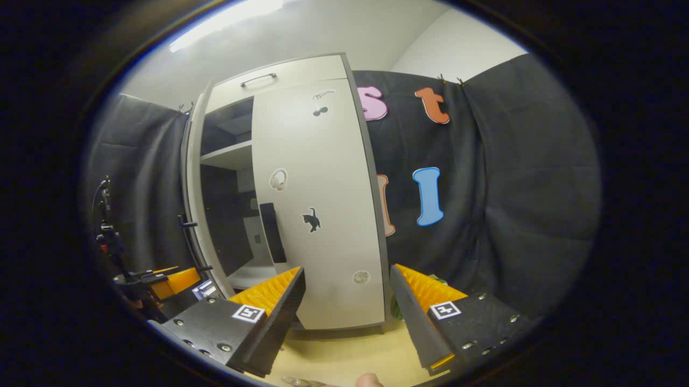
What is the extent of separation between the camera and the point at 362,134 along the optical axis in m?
0.364

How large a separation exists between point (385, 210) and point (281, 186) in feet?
1.625

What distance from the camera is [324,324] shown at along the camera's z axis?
0.383 meters

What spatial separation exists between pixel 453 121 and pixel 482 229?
0.691 m

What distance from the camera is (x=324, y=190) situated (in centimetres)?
36.4

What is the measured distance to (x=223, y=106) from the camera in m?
0.345

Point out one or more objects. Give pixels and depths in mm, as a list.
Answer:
- cabinet [280,72]: 353 mm

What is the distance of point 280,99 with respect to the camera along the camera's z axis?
13.87 inches

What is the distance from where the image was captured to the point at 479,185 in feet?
2.292

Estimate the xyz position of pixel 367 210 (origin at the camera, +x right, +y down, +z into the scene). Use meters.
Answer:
(0.049, 0.035, 0.374)

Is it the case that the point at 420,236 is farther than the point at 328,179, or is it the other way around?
the point at 420,236

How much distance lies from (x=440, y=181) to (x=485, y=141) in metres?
0.404

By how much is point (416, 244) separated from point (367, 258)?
1.595 ft

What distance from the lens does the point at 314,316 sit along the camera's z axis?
0.379 meters

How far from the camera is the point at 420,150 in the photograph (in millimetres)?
710

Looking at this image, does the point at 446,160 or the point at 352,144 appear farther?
the point at 446,160

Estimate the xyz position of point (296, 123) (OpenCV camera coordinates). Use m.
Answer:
(-0.113, -0.194, 0.355)
